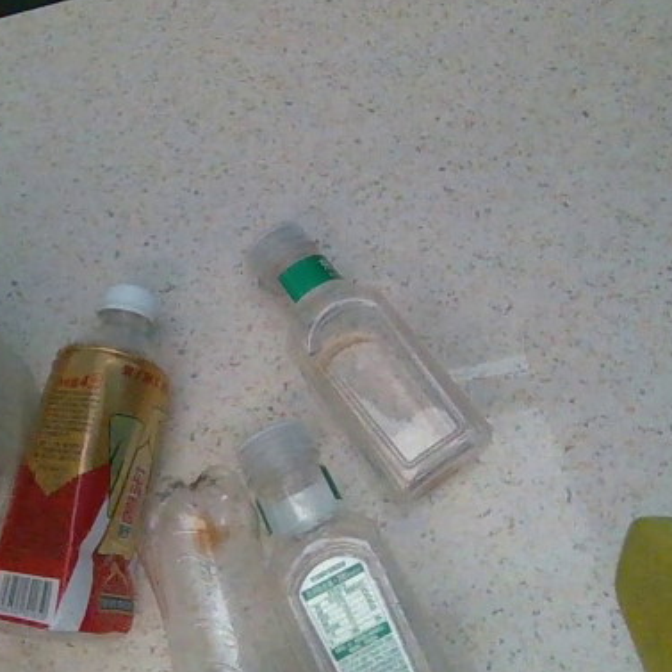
(1) What's the forward offset of the red-and-gold bottle at pixel (79,475) from the fingertips along the tool axis? Roughly is fine.
Solution: 19 centimeters
(2) Lateral shift needed to align the end effector with the red-and-gold bottle at pixel (79,475)? Roughly is fine.
Solution: left 9 centimeters
